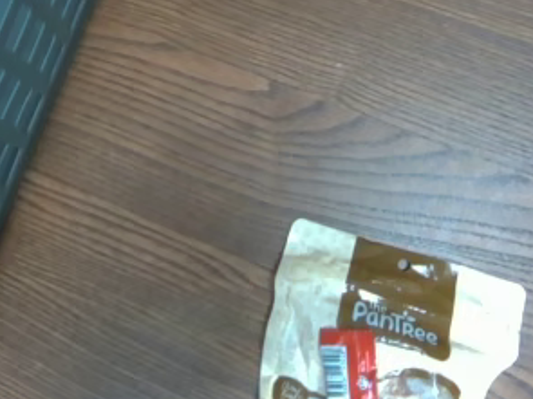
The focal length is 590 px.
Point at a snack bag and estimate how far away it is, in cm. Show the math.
Location: (391, 333)
Edges: (265, 333), (496, 376)
Apparent size = sqrt((496 - 265)^2 + (376 - 333)^2) = 235 px
Actual size ≈ 14.5 cm
Distance = focal length * actual size / apparent size = 590 * 14.5 / 235 = 36.4 cm
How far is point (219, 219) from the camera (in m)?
0.403
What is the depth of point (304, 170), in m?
0.405
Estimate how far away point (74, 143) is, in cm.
42.1
